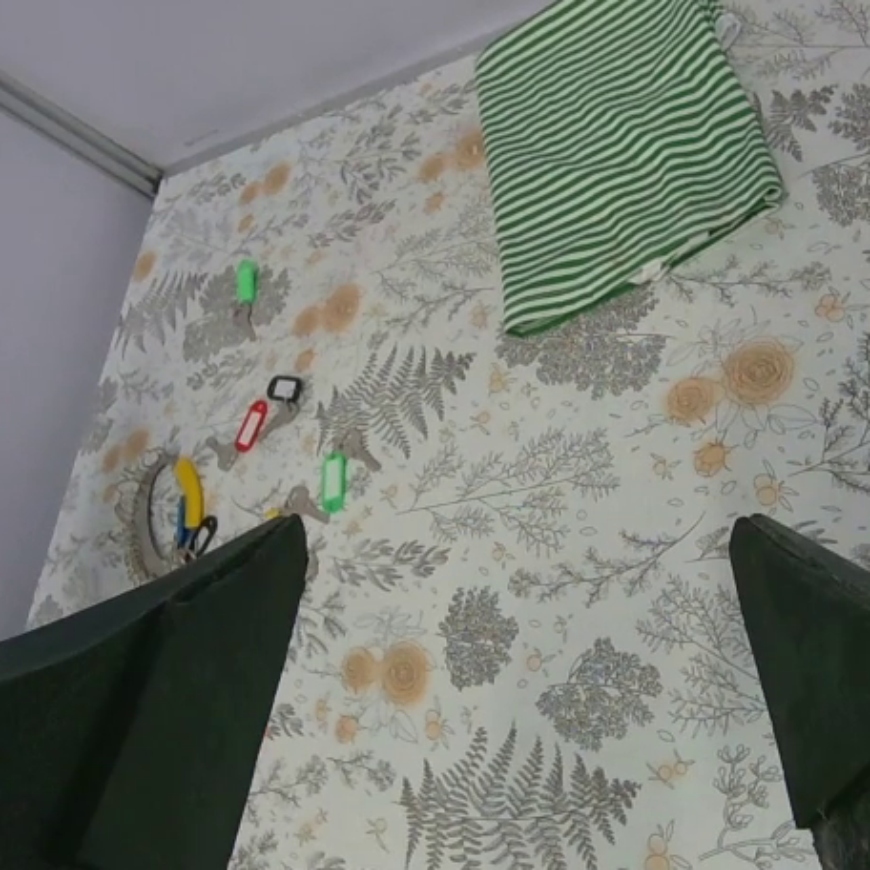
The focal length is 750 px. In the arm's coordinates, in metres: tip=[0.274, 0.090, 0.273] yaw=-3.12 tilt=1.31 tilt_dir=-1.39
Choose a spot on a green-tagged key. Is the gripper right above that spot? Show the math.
Green-tagged key: at (336, 464)
Going straight down, the gripper lands at: (817, 652)
Gap right in the image ≈ -0.328 m
Gap up in the image ≈ 0.159 m
Image right, in the arm's axes = (cos(yaw), sin(yaw)) = (cos(-3.12), sin(-3.12)) = (-1.000, -0.022)
Image up, in the arm's axes = (-sin(yaw), cos(yaw)) = (0.022, -1.000)
Move = gap right × image right + gap up × image up = -0.328 × (-1.000, -0.022) + 0.159 × (0.022, -1.000) = (0.331, -0.152) m
New position = tip + move = (0.274, 0.090) + (0.331, -0.152) = (0.605, -0.062) m
Length of the move = √(0.331² + (-0.152)²) = 0.364 m
Lined up (within 0.02 m)? 0.364 ≥ 0.02, so no
